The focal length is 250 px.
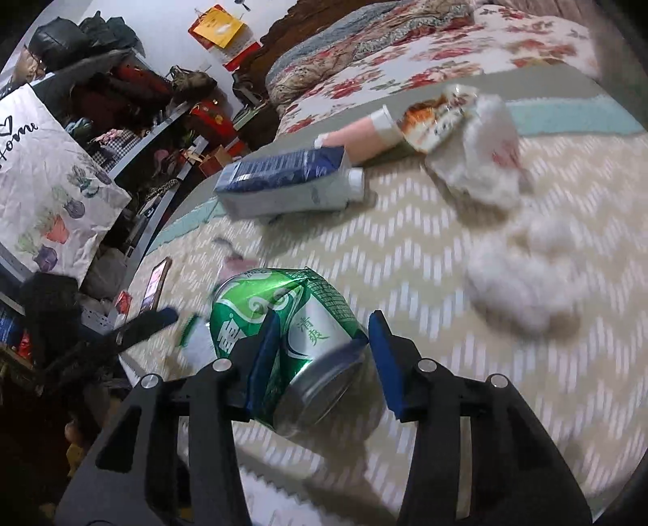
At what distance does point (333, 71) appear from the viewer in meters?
1.01

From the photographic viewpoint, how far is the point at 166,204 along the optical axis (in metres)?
1.18

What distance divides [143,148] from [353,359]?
1.74 metres

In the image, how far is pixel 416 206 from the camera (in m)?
0.18

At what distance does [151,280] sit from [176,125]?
176.6cm

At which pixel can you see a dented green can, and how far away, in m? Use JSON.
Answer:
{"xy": [284, 324], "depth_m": 0.117}

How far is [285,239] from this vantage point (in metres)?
0.25

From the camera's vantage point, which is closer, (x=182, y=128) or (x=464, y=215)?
(x=464, y=215)

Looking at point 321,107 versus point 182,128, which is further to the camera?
point 182,128

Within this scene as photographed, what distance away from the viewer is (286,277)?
13.4 centimetres

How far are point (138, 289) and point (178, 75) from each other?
6.741 feet

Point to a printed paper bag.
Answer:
(45, 190)

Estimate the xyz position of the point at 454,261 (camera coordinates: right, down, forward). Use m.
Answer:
(0.081, 0.001, 0.140)

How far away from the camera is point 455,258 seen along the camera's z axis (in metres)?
0.14

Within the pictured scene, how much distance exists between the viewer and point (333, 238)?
21.1 centimetres

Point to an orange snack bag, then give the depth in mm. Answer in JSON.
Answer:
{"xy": [438, 117], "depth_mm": 151}

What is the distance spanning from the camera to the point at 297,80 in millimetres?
1041

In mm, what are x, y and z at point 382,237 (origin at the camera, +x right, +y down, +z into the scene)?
(44, -17, 183)

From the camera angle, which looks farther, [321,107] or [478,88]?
[321,107]

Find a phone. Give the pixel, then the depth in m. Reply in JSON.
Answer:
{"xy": [156, 283], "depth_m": 0.387}
